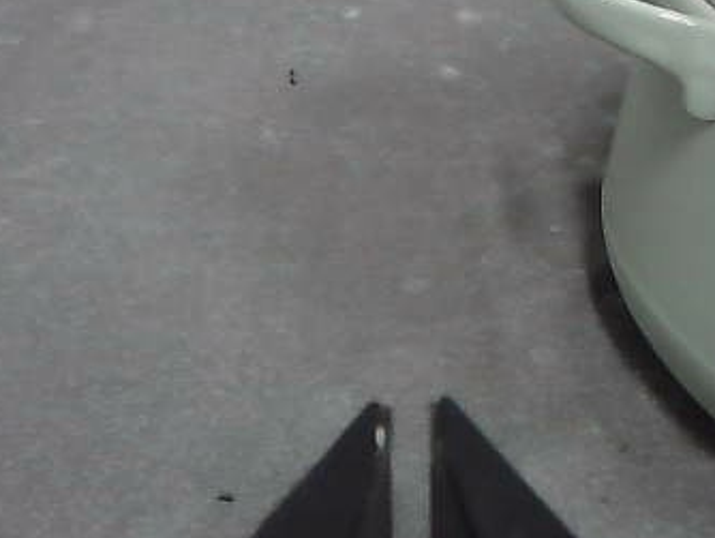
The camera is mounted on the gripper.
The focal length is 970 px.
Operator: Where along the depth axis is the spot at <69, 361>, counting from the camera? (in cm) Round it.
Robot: 31 centimeters
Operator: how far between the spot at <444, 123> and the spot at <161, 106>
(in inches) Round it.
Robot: 5 inches
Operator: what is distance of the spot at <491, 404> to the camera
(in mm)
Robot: 296 millimeters
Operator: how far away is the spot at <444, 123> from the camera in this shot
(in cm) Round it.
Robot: 43 centimeters
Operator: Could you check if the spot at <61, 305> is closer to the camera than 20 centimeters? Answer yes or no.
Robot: No
